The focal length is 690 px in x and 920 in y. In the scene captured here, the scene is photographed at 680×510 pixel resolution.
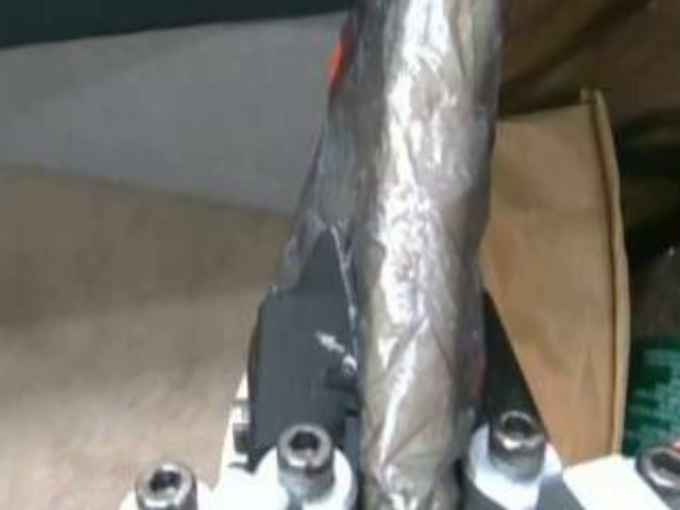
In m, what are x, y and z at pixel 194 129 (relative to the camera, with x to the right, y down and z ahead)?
(-0.101, -0.065, 0.467)

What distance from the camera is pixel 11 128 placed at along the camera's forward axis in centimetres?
46.5

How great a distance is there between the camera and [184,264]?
1.608 feet

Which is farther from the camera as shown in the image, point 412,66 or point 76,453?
point 76,453

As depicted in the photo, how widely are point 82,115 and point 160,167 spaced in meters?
0.06

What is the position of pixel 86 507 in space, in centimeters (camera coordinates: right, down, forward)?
(-15.9, 11.9, 41.1)

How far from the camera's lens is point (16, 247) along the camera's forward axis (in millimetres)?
484

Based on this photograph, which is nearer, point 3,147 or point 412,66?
point 412,66

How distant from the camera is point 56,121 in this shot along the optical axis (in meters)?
0.46

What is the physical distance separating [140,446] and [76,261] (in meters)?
0.12

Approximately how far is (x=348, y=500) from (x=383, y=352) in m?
0.02

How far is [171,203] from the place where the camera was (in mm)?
509

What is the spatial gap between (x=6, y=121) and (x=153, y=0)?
15.4 cm

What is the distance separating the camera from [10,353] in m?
0.45

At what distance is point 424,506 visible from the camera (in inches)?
3.69

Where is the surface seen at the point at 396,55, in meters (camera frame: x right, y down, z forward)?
(0.009, -0.024, 0.112)

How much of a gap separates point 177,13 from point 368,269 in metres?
0.32

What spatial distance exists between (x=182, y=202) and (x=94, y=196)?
68 mm

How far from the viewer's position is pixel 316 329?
0.11 m

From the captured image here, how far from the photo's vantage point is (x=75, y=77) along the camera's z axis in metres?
0.43

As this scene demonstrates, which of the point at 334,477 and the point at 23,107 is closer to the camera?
the point at 334,477
